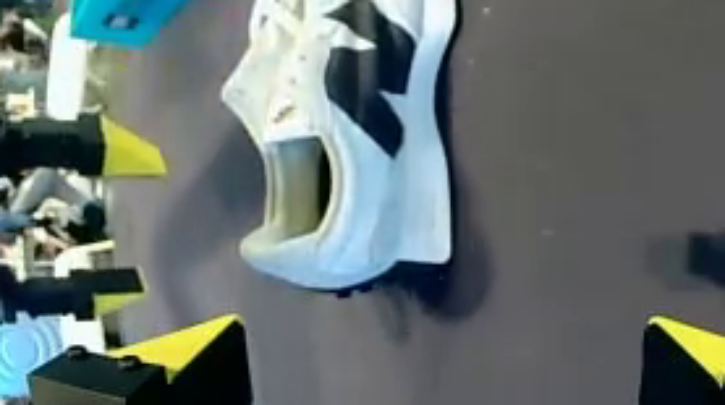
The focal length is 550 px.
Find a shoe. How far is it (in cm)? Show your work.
Position in the image: (354, 19)
Opposite edges: (229, 79), (435, 84)
Span in the image = √((435 - 229)² + (84 - 79)²) = 206 px
Physical span ≈ 13.3 cm
Depth = focal length × physical span / span in the image = 550 × 13.3 / 206 = 35.5 cm
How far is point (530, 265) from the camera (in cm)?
31.0
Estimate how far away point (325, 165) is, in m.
0.323
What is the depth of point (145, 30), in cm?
75.3
